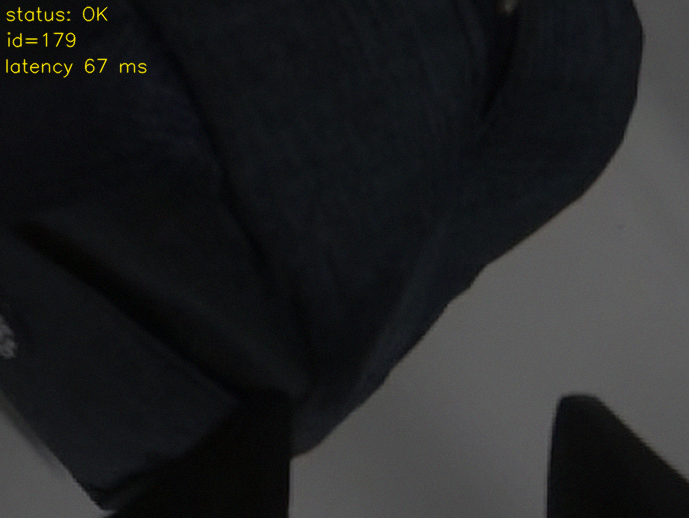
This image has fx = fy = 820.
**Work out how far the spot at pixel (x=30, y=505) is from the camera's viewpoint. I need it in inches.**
12.0 inches.

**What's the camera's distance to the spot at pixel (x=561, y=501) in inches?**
4.3 inches.

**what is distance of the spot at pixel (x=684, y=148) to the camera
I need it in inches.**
17.6 inches.

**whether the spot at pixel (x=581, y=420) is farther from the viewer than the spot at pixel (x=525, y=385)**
No.

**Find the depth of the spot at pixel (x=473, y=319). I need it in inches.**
15.1 inches.

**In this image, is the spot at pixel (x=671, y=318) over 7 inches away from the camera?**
Yes.

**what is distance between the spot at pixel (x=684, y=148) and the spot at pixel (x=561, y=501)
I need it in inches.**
15.2 inches.

